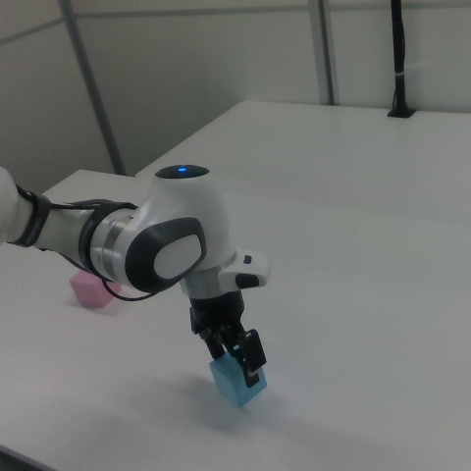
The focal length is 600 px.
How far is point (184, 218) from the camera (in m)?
0.741
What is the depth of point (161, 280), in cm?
71.8
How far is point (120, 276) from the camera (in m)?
0.714
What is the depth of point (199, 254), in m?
0.753
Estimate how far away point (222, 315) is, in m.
0.843
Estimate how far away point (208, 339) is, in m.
0.917
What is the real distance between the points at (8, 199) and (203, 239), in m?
0.258
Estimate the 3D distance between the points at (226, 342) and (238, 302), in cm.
6.5
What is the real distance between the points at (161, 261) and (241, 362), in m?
0.238
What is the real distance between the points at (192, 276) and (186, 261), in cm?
6.8
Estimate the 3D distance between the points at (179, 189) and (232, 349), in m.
0.265
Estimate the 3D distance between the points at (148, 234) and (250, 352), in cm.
24.7
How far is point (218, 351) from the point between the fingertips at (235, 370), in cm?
4.5
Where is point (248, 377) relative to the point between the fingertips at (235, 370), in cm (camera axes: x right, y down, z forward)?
2.7, 0.0, -4.7
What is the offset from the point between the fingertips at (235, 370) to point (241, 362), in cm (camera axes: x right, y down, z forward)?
1.9, -2.6, -6.5
